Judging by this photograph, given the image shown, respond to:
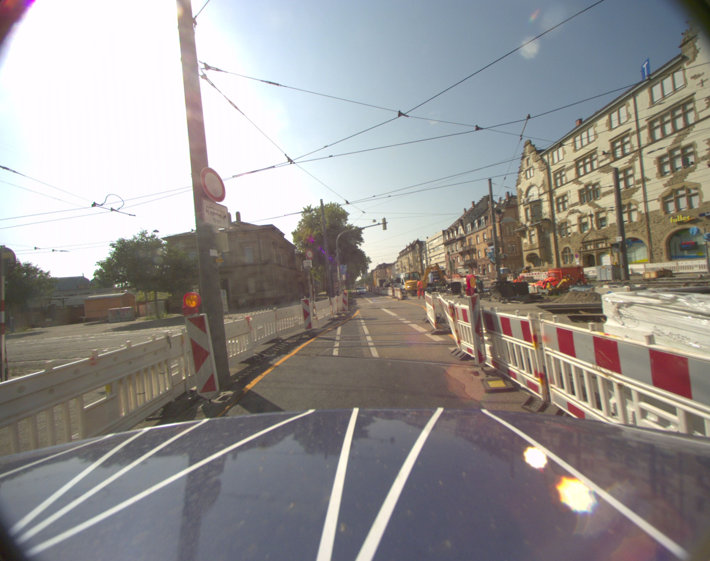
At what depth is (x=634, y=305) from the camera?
9.36 m

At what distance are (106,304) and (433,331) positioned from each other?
3637 centimetres

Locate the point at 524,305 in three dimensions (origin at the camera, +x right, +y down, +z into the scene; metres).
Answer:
(7.87, 1.05, 11.64)

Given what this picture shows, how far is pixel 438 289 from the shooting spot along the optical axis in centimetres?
2739

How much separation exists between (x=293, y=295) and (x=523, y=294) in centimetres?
3456

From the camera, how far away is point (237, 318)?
19499mm

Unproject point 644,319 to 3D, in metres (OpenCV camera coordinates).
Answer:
(2.35, 0.30, 2.03)

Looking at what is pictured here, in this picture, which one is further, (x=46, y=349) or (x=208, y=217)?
(x=46, y=349)

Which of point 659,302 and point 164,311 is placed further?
point 164,311

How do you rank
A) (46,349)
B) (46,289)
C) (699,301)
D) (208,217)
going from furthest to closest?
(46,289) → (46,349) → (699,301) → (208,217)

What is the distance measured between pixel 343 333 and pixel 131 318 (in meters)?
28.7

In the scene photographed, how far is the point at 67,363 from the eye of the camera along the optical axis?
8659 mm

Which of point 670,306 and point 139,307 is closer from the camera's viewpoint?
point 670,306

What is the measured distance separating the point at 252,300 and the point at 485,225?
4919 cm

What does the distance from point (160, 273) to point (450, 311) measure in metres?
28.1

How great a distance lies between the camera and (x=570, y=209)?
3345cm

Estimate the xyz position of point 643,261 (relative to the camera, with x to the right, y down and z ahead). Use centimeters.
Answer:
(3011, -231, 2617)

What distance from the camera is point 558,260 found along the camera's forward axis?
36129 millimetres

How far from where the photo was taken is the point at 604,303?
33.1 feet

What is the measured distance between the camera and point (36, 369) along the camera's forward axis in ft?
26.3

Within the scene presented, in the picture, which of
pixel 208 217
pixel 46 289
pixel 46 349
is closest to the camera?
pixel 208 217

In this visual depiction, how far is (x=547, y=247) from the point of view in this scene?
1476 inches

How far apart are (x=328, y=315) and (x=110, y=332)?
18.1 m
